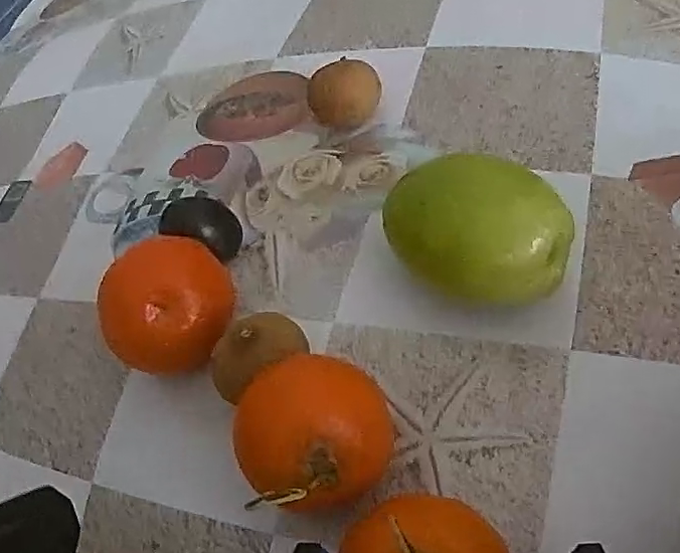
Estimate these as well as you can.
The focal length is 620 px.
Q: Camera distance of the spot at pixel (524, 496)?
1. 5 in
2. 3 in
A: 1.
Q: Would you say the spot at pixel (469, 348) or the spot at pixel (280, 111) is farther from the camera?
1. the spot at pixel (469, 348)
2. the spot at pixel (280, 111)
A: 2.
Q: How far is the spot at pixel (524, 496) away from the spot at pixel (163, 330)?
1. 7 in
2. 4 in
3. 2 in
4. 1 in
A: 2.
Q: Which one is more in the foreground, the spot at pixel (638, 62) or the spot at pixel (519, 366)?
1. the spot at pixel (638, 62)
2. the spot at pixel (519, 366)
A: 2.
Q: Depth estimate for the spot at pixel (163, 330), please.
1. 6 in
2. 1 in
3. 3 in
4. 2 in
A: 1.
